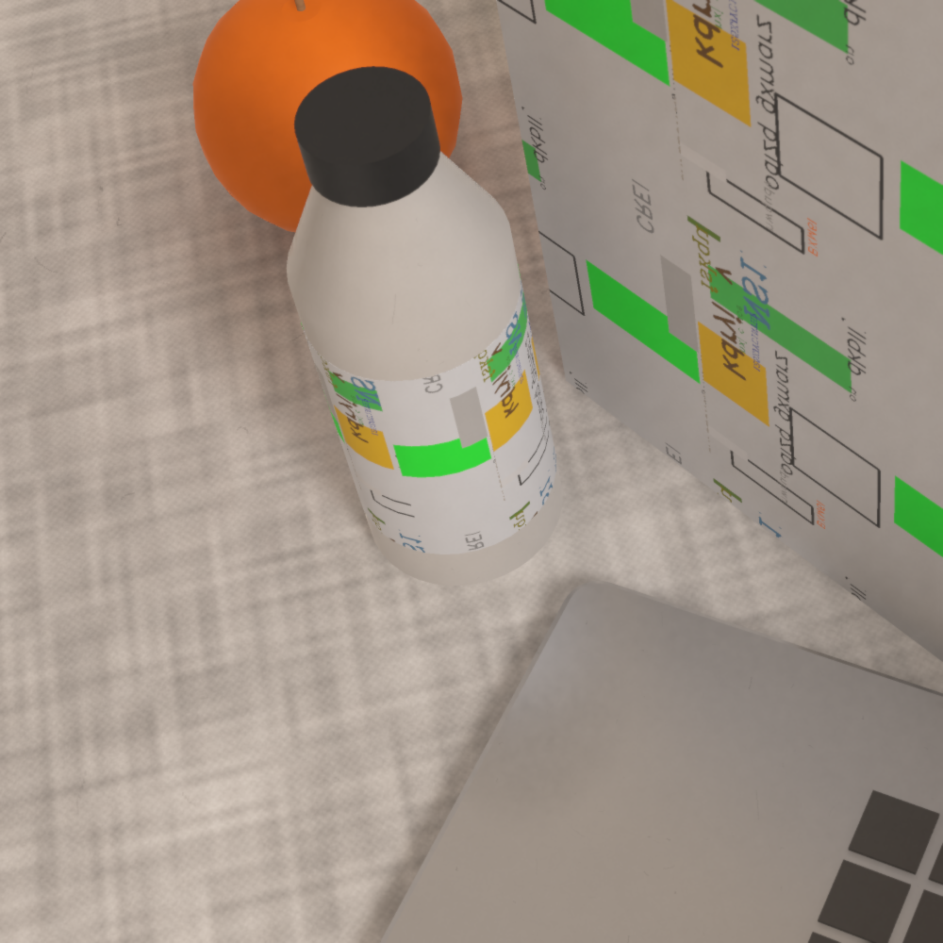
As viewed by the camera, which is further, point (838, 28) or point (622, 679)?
point (622, 679)

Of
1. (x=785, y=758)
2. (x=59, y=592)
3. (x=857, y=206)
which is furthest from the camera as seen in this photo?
(x=59, y=592)

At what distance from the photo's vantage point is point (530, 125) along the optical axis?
50.2cm

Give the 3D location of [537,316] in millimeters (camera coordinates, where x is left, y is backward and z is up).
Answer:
(-19, -602, 45)

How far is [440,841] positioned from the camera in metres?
0.494

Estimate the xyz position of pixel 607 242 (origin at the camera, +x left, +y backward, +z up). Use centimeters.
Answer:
(-3.3, -51.0, 5.6)

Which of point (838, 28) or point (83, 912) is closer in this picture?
point (838, 28)

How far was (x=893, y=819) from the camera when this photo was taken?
47.9 cm

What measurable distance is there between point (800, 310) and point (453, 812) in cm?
14.5

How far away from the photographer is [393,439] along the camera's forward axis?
0.502 m

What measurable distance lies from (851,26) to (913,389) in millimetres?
94

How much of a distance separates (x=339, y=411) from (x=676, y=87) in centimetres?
12.1

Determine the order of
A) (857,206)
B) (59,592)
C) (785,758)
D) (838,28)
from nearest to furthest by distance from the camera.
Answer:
(838,28)
(857,206)
(785,758)
(59,592)

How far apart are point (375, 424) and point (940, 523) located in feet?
0.438

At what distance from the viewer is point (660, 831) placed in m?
0.488

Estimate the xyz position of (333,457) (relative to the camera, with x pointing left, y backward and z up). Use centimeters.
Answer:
(3.8, -58.3, 0.4)

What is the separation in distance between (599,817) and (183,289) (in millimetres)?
226

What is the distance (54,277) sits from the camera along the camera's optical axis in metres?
0.641

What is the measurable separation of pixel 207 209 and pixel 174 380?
0.221 feet

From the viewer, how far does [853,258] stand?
0.428 m

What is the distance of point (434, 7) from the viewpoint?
0.688 metres

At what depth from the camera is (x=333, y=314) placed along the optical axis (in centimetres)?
47.3
